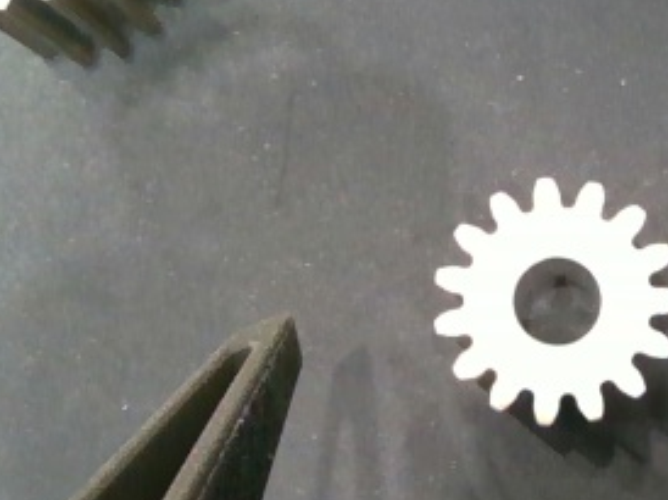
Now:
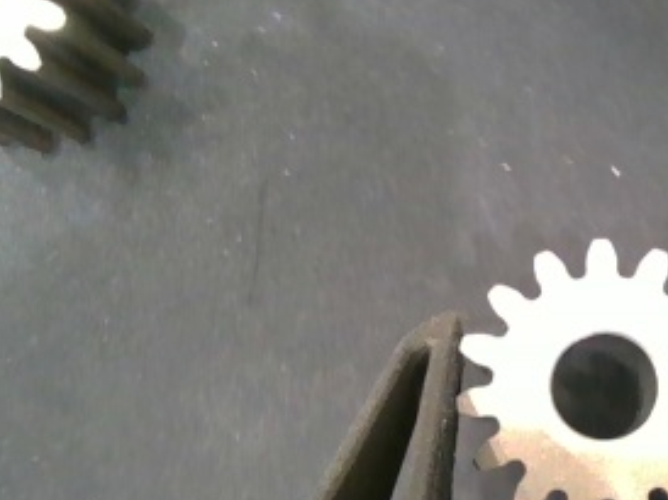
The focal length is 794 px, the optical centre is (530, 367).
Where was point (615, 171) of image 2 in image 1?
[622, 82]
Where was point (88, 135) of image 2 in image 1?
[128, 49]
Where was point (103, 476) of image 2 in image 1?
[135, 368]
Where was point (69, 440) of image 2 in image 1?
[104, 334]
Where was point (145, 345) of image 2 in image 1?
[177, 244]
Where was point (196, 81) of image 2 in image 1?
out of view
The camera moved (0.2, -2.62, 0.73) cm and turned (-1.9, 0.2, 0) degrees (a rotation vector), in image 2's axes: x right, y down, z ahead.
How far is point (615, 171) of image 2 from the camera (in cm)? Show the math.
Match in image 1: (622, 82)
Lens distortion: small
With the camera's turn undone = (622, 82) rotated by (1.9, -0.2, 0) degrees = (620, 52)
Shift in y = 52 - 171 = -119 px
Pixels from centre = 52 - 367 = -315 px
Depth = (focal length * move down - pixels from centre * move ahead) / shift = (794 * (-2.62) - (-315) * 0.73) / (-119) = (-2080.28 - (-229.95)) / (-119) = -1850.33 / (-119) = 15.5 cm
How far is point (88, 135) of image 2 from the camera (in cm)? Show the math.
Match in image 1: (128, 49)
Lens distortion: small
With the camera's turn undone = (128, 49) rotated by (1.9, -0.2, 0) degrees = (119, 17)
Shift in y = 17 - 135 = -118 px
Pixels from centre = 17 - 367 = -350 px
Depth = (focal length * move down - pixels from centre * move ahead) / shift = (794 * (-2.62) - (-350) * 0.73) / (-118) = (-2080.28 - (-255.5)) / (-118) = -1824.78 / (-118) = 15.5 cm
